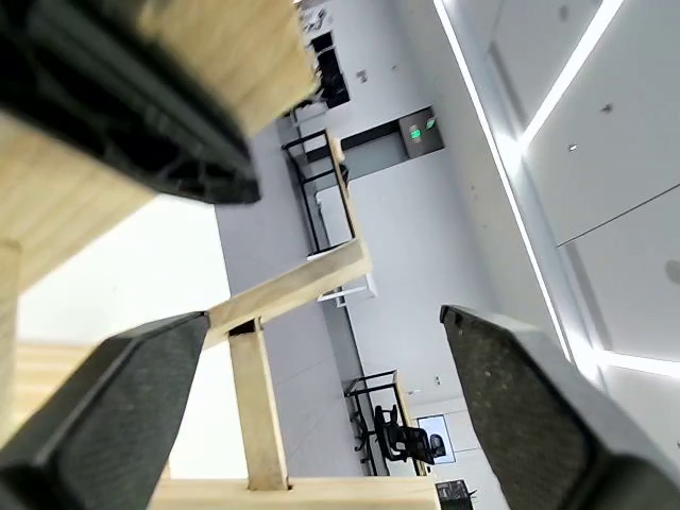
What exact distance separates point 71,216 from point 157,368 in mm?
107

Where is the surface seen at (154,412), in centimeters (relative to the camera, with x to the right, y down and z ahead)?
(-4.0, 2.9, 7.1)

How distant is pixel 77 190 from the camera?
5.04 inches

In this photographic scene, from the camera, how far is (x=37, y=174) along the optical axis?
115 millimetres

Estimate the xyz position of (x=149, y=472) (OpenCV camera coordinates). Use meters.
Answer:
(-0.040, 0.041, 0.069)

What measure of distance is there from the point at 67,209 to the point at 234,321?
0.357ft

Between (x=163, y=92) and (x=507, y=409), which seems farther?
(x=163, y=92)

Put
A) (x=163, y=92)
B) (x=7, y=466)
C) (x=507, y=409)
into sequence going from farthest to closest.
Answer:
(x=163, y=92) → (x=507, y=409) → (x=7, y=466)

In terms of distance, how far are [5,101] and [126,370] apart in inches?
3.14

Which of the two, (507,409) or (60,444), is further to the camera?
(507,409)

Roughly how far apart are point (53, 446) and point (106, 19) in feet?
0.346

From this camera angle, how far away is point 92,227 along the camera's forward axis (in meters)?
0.145

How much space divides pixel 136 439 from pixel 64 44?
0.317 feet

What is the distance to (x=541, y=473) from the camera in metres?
0.060

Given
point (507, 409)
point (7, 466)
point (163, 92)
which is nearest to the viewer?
point (7, 466)

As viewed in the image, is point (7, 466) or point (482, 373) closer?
point (7, 466)

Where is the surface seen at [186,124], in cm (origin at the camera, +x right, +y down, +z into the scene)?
(-4.8, -4.9, 10.2)

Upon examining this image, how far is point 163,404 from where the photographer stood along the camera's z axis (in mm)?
74

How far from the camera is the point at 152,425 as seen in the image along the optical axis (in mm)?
70

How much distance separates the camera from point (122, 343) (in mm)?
66

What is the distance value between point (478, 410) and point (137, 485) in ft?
0.254

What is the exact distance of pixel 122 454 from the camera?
6.1cm

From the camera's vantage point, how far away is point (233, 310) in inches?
8.63
